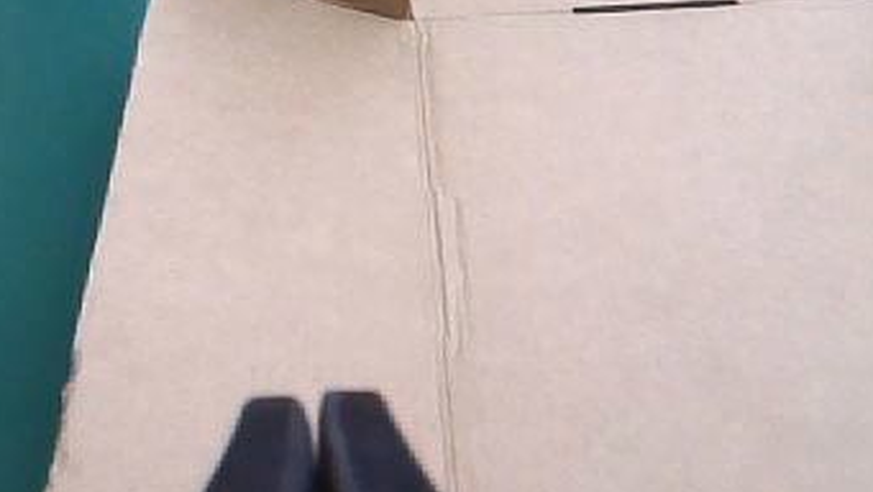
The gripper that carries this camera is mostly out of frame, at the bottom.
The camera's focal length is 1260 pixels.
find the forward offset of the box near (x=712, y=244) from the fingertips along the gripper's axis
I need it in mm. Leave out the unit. 243
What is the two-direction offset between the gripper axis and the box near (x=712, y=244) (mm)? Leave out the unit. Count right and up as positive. +123, -88
